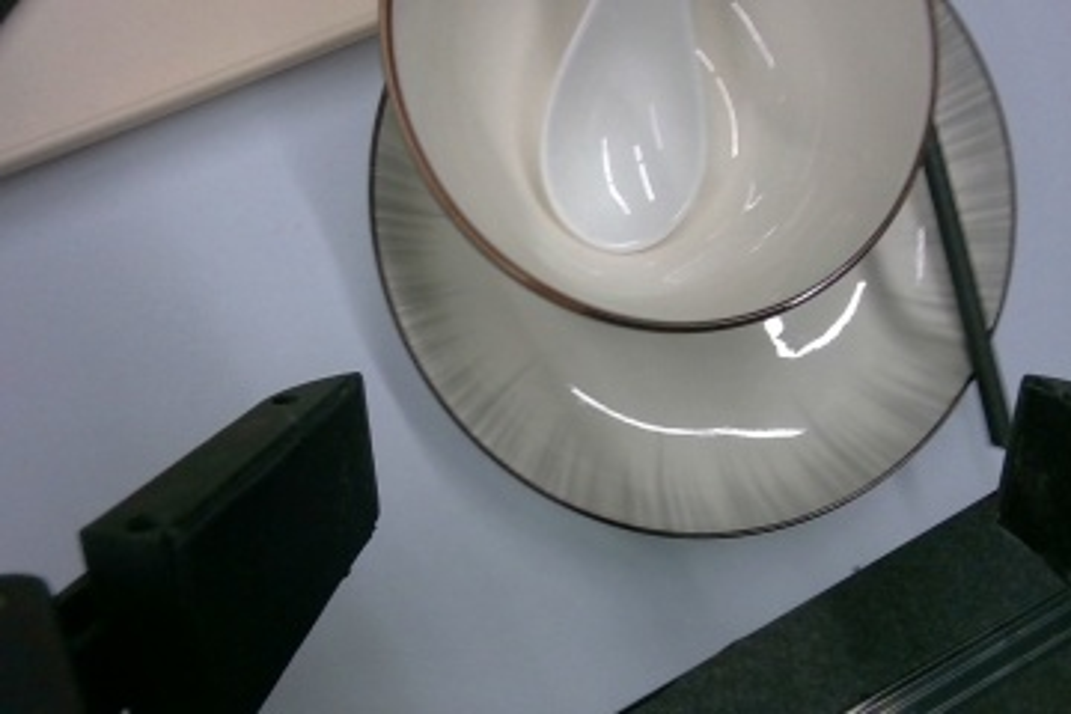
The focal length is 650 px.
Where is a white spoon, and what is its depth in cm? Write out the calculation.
Pixel: (635, 126)
Edges: (545, 126), (706, 126)
Span in the image = 706 − 545 = 161 px
Physical span ≈ 4.2 cm
Depth = focal length × physical span / span in the image = 650 × 4.2 / 161 = 17.0 cm
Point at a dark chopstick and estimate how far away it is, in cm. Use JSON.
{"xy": [962, 290], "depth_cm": 18.4}
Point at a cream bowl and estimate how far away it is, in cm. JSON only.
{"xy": [745, 165], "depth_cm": 18.2}
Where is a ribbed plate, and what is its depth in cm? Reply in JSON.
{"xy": [697, 432], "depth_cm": 19.9}
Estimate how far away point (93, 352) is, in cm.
17.7
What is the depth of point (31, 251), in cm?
17.3
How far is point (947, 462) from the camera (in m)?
0.23
